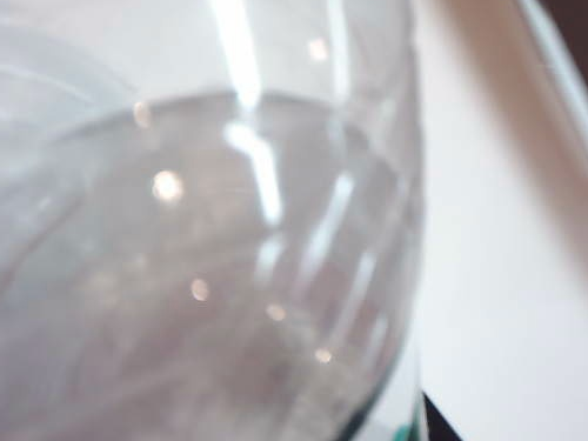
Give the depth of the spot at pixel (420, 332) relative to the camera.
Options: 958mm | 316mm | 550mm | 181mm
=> 316mm
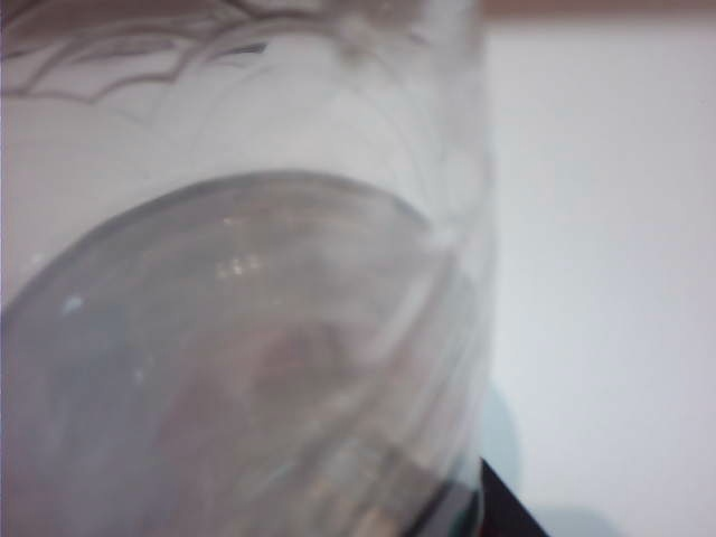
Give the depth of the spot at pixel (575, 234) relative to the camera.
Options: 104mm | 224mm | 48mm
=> 224mm
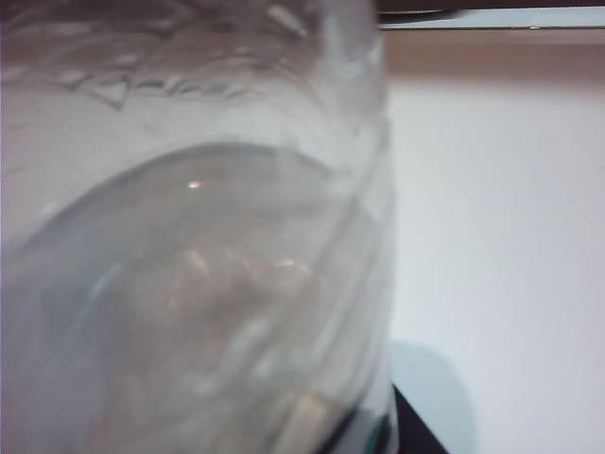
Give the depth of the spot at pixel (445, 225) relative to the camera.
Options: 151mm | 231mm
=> 231mm
